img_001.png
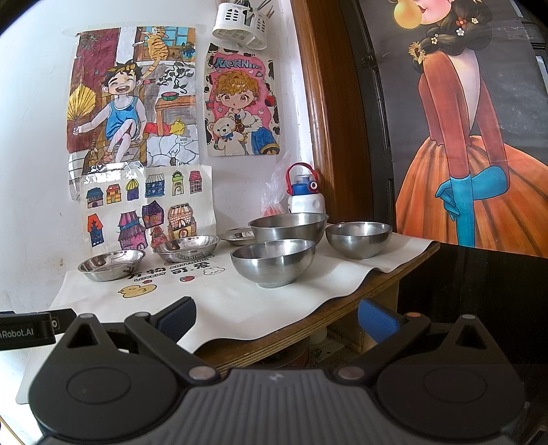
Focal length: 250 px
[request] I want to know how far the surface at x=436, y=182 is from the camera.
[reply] That's 0.693 metres.
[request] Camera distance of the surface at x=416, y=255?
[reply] Somewhere near 0.420 metres.
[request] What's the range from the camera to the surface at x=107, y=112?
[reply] Approximately 0.488 metres.
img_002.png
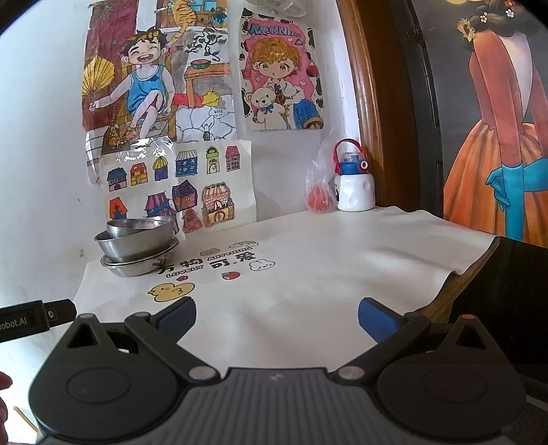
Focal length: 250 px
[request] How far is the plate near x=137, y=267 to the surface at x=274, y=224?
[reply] My estimate is 0.341 metres.
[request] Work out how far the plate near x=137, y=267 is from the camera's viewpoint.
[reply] I'd say 0.388 metres.
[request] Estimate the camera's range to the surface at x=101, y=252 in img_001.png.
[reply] Somewhere near 0.541 metres.
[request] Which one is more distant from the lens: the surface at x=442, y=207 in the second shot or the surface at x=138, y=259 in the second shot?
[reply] The surface at x=442, y=207 in the second shot.
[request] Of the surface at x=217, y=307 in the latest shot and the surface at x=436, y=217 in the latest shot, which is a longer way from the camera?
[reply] The surface at x=436, y=217 in the latest shot is further away.
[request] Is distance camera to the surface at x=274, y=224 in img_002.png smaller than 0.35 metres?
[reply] no
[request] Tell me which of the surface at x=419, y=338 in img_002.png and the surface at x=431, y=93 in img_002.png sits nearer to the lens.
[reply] The surface at x=419, y=338 in img_002.png is closer to the camera.
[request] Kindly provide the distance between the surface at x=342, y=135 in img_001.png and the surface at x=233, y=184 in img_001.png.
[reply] approx 0.398 metres
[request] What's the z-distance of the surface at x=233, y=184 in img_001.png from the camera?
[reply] 0.741 metres from the camera.
